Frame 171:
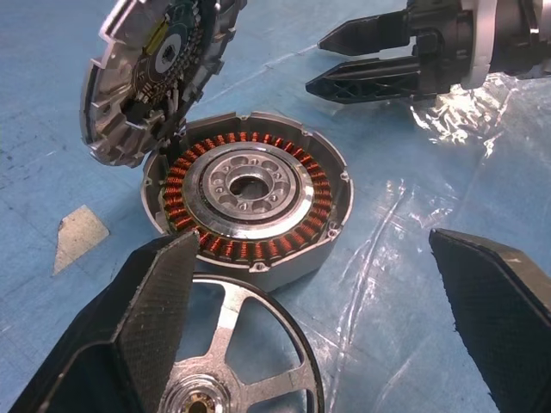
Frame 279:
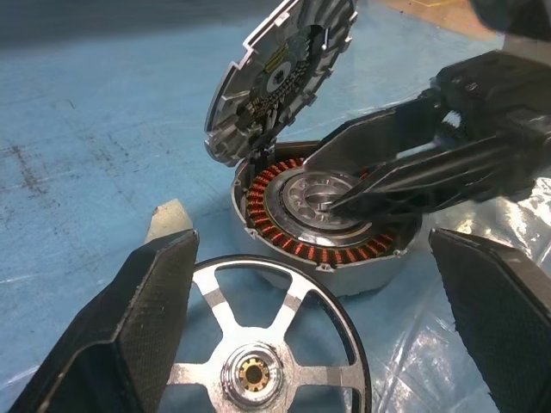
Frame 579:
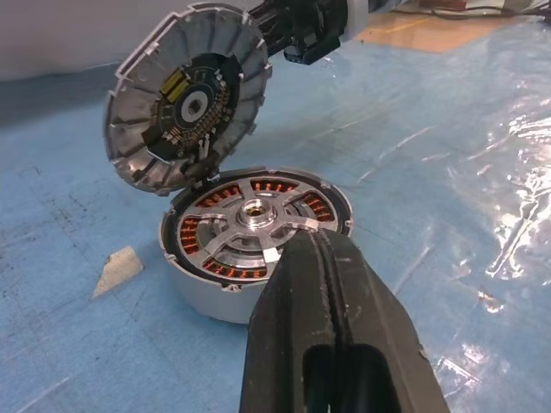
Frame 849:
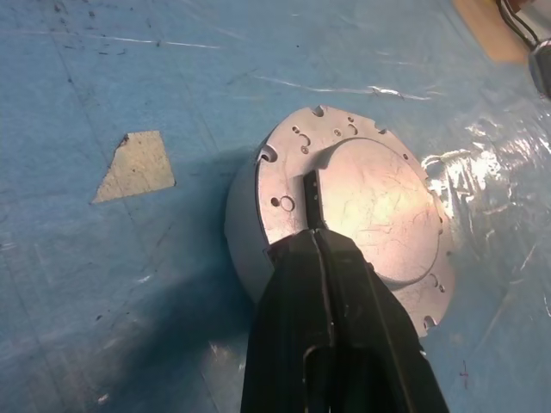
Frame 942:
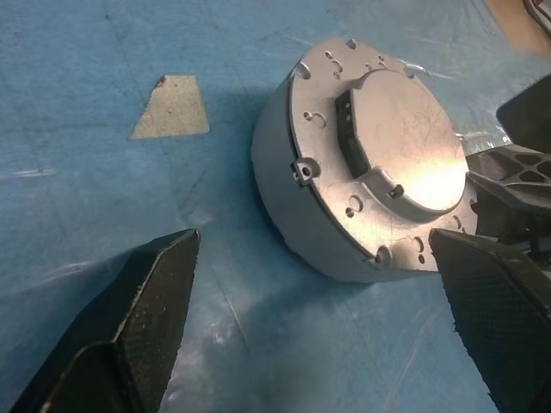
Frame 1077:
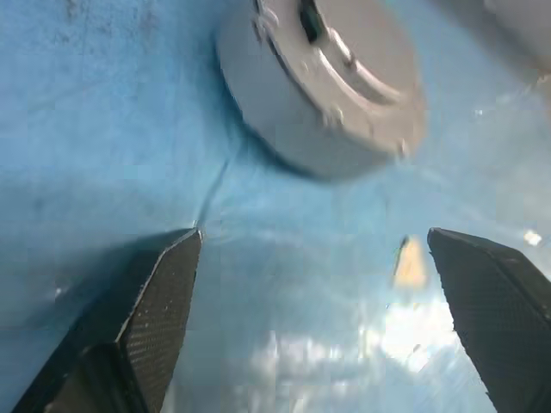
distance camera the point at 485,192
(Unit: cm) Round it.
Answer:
25 centimeters.
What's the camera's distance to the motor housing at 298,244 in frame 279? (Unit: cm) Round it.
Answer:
15 centimeters.
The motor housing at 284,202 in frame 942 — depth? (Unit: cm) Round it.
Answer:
11 centimeters.
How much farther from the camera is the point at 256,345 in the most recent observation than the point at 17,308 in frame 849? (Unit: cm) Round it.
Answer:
2 centimeters.
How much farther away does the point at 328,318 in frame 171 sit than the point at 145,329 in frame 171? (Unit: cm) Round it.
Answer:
8 centimeters.
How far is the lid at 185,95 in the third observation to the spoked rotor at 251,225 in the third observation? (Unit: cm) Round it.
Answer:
7 centimeters.
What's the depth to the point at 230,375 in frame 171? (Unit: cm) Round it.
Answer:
11 centimeters.
